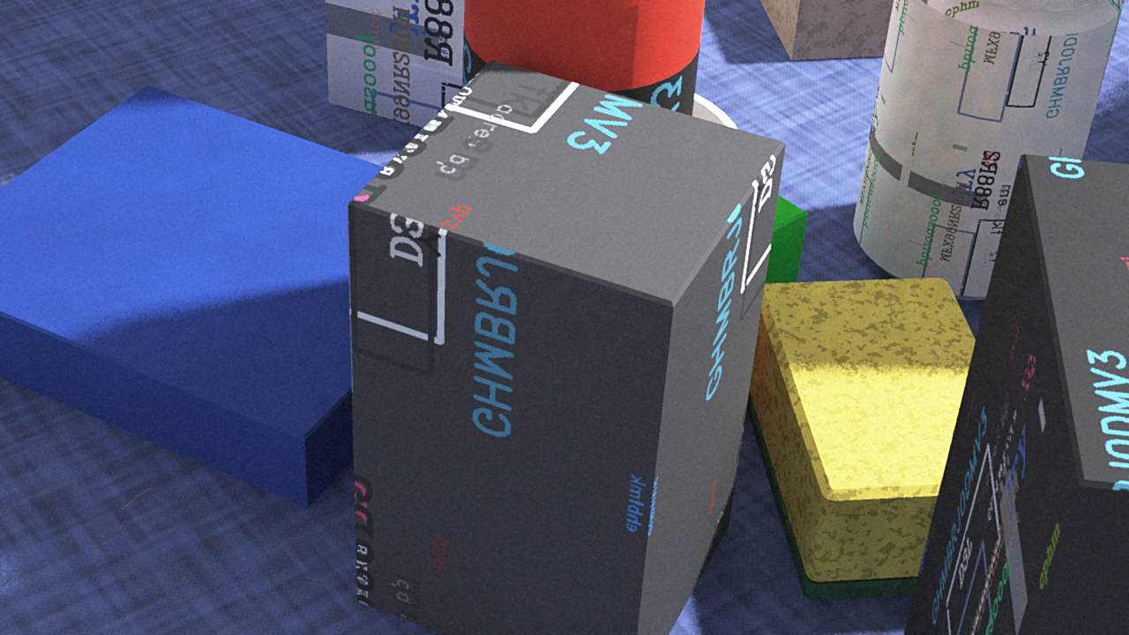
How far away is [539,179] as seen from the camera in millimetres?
398

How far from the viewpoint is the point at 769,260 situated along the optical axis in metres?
0.54

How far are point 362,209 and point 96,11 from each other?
344 mm

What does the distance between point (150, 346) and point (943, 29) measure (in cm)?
23.8

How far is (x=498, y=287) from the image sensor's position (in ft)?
1.26

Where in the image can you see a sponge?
(857, 424)

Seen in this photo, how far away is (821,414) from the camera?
1.548ft

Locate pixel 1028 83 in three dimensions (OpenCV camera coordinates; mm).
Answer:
(132, -66, 522)

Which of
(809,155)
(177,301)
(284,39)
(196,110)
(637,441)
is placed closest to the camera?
(637,441)

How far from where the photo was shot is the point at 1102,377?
1.026ft

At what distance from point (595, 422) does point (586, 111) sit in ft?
0.24

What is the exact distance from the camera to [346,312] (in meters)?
0.52

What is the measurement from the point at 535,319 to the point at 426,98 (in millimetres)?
261

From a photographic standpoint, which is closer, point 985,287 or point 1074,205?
point 1074,205

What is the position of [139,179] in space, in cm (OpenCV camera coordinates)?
(-12.9, -4.2, 56.1)

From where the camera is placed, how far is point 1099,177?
36.1cm

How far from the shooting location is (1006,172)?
1.773ft

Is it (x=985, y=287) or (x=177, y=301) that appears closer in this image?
(x=177, y=301)
